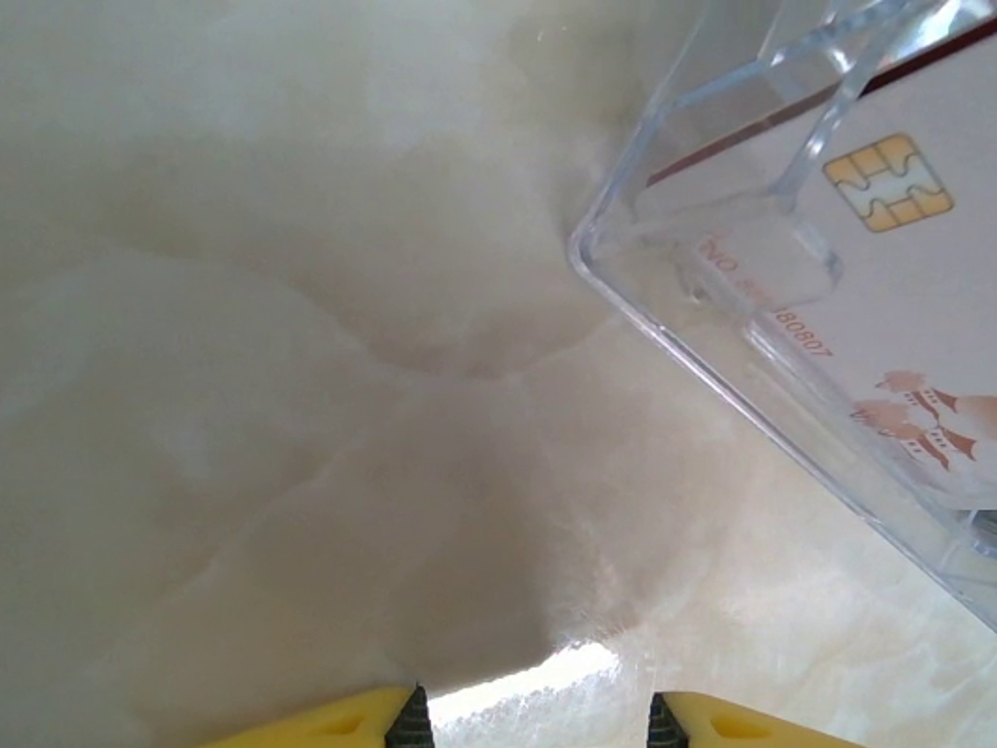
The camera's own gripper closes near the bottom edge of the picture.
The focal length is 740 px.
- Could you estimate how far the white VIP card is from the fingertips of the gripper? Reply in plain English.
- That's about 0.076 meters.
